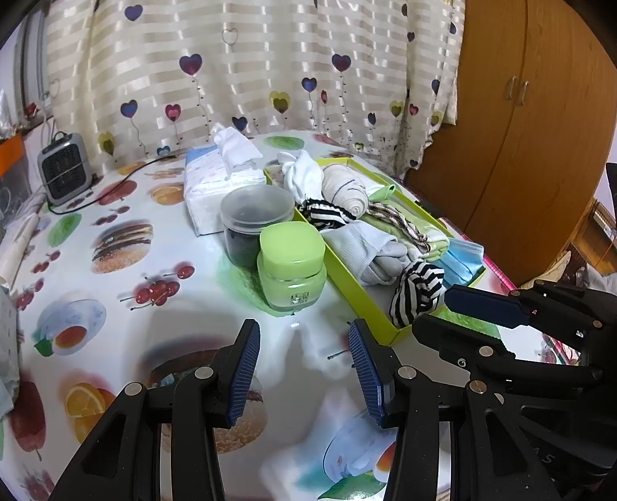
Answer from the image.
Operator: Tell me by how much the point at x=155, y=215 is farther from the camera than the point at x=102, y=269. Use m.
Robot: That's about 0.079 metres.
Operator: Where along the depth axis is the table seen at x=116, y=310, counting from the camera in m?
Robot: 0.181 metres or so.
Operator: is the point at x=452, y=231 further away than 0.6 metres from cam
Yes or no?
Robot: no
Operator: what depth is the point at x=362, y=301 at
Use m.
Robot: Approximately 0.193 metres.
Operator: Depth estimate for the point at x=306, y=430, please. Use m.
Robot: It's 0.135 metres away.
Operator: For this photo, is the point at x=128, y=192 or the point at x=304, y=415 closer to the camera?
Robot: The point at x=304, y=415, I think.
